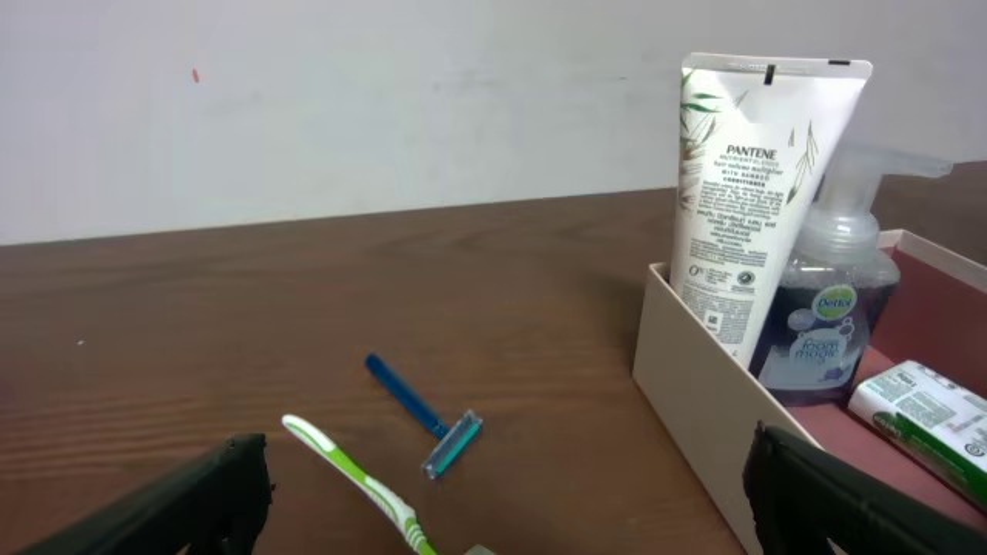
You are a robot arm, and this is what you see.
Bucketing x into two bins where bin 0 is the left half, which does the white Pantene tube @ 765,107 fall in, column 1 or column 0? column 1
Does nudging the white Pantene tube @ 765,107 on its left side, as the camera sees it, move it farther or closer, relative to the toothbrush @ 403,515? farther
